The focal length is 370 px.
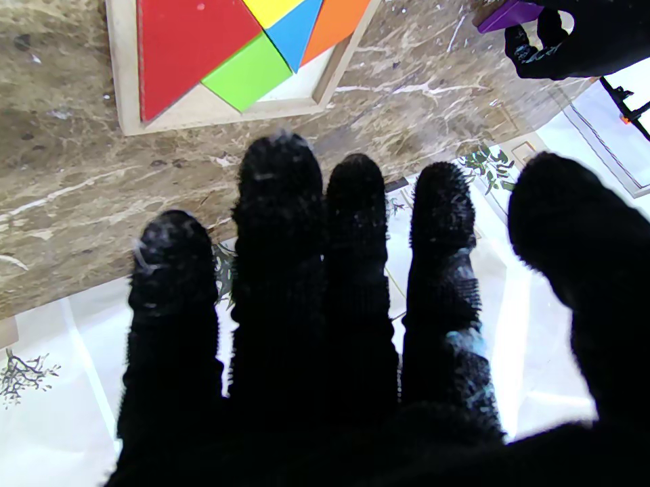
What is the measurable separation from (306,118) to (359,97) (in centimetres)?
5.6

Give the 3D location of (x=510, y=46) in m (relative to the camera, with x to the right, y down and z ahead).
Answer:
(0.173, -0.185, 0.338)

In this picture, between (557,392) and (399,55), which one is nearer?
(399,55)

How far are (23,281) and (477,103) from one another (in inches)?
22.06

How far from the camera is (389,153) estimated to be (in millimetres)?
505

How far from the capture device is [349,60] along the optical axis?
0.970ft

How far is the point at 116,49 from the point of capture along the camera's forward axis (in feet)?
0.617

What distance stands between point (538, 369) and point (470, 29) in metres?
0.519

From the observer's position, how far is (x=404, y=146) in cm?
50.6

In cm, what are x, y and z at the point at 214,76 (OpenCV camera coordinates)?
(-6.9, -10.4, 23.0)

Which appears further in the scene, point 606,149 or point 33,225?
point 606,149

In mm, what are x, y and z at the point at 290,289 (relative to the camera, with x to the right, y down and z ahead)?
(-8, 11, 86)

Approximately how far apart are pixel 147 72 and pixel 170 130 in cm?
6.8

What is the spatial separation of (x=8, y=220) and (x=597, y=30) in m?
0.457

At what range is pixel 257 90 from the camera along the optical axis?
260mm

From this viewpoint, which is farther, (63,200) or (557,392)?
(557,392)

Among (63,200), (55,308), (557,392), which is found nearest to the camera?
(63,200)

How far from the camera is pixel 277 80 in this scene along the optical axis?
0.857ft

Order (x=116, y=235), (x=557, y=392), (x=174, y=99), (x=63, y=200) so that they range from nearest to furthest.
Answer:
(x=174, y=99), (x=63, y=200), (x=116, y=235), (x=557, y=392)

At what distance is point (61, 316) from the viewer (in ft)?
1.405

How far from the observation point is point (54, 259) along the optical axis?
1.154ft

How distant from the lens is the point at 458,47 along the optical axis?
1.144 feet

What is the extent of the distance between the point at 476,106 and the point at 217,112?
0.378m
